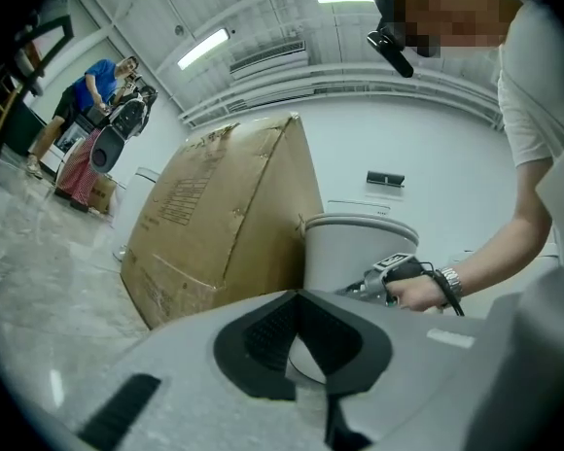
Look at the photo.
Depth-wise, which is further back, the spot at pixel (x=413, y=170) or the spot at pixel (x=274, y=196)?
the spot at pixel (x=413, y=170)
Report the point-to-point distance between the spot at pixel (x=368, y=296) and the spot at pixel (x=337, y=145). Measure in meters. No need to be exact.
~1.48 metres
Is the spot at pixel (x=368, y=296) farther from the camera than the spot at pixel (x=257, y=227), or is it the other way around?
the spot at pixel (x=257, y=227)
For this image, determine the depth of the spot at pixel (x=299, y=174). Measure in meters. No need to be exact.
~0.42 metres
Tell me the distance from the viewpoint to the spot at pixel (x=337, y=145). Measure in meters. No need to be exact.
~1.28 metres
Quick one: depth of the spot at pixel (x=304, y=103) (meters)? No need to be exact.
~1.79 metres
